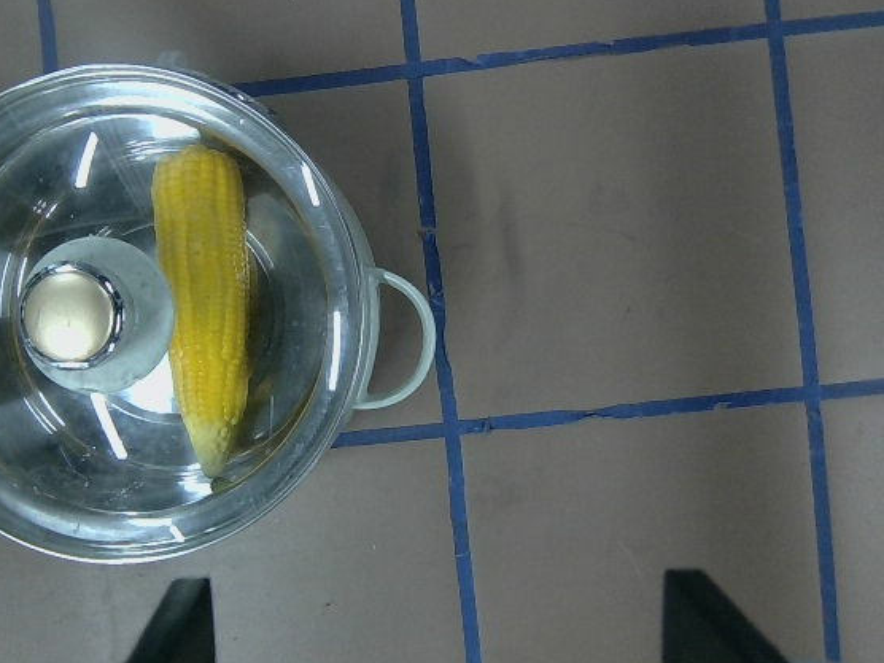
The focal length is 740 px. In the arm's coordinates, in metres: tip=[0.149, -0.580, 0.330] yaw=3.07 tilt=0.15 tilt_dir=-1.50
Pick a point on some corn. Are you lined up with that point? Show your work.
Corn: at (196, 183)
Spot straight below the gripper: (414, 435)
Offset right in the image ≈ -0.112 m
Offset up in the image ≈ 0.144 m
Image right, in the arm's axes = (cos(yaw), sin(yaw)) = (cos(3.07), sin(3.07)) = (-0.997, 0.072)
Image up, in the arm's axes = (-sin(yaw), cos(yaw)) = (-0.072, -0.997)
Move = offset right · image right + offset up · image up = -0.112 · (-0.997, 0.072) + 0.144 · (-0.072, -0.997) = (0.101, -0.152) m
Target = tip + move = (0.149, -0.580) + (0.101, -0.152) = (0.250, -0.732) m
Distance to move = √(0.101² + (-0.152)²) = 0.182 m
Lined up (within 0.02 m)? 0.182 ≥ 0.02, so no
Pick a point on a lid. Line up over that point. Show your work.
Lid: at (62, 449)
Spot straight below the gripper: (414, 435)
Offset right in the image ≈ -0.197 m
Offset up in the image ≈ 0.005 m
Image right, in the arm's axes = (cos(yaw), sin(yaw)) = (cos(3.07), sin(3.07)) = (-0.997, 0.072)
Image up, in the arm's axes = (-sin(yaw), cos(yaw)) = (-0.072, -0.997)
Move = offset right · image right + offset up · image up = -0.197 · (-0.997, 0.072) + 0.005 · (-0.072, -0.997) = (0.196, -0.019) m
Target = tip + move = (0.149, -0.580) + (0.196, -0.019) = (0.345, -0.599) m
Distance to move = √(0.196² + (-0.019)²) = 0.197 m
Lined up before moving (within 0.02 m)? 0.197 ≥ 0.02, so no
